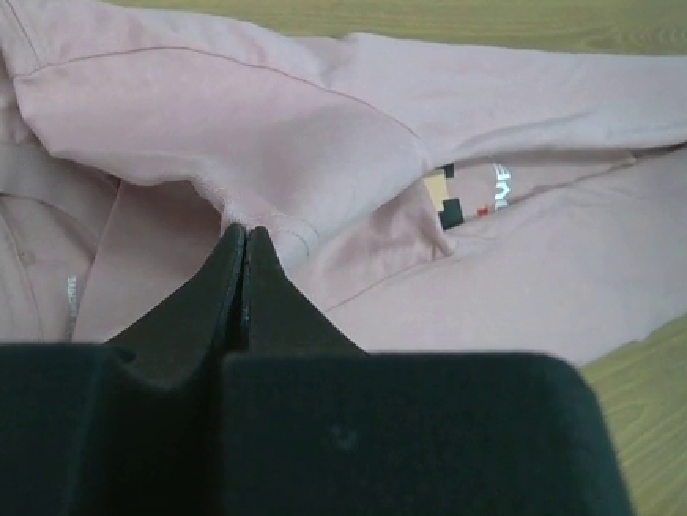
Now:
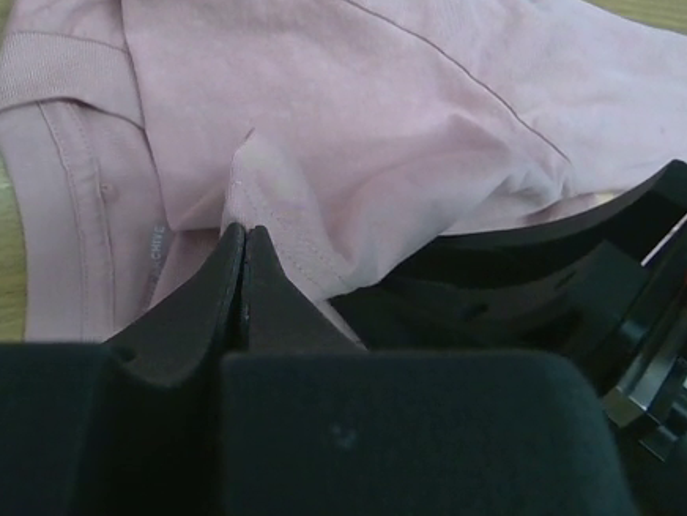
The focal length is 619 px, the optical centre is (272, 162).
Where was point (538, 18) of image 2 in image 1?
[346, 41]
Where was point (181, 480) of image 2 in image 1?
on the gripper
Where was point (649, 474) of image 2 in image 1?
moved
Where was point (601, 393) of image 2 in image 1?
moved
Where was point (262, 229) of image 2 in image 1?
on the gripper
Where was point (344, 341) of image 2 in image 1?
on the gripper
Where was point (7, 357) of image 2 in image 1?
on the gripper
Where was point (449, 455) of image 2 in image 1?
on the gripper
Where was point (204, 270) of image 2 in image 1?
on the gripper
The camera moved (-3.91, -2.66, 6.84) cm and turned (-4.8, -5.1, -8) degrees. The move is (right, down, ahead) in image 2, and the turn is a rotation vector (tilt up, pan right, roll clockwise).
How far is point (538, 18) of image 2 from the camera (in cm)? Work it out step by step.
Match in image 1: (346, 41)
Lens distortion: small
With the camera's turn undone = (346, 41) rotated by (4.8, 5.1, 8) degrees = (425, 0)
Shift in x = 425 - 538 = -113 px
Pixels from centre = 425 - 272 = 153 px
Depth = (focal length · move right - pixels from centre · move ahead) / shift = (619 · (-3.91) - 153 · 6.84) / (-113) = (-2420.29 - 1046.52) / (-113) = -3466.81 / (-113) = 30.7 cm
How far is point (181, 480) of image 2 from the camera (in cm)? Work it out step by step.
Match in image 1: it moves with the camera, so can't triangulate
Estimated depth ≈ 5.8 cm
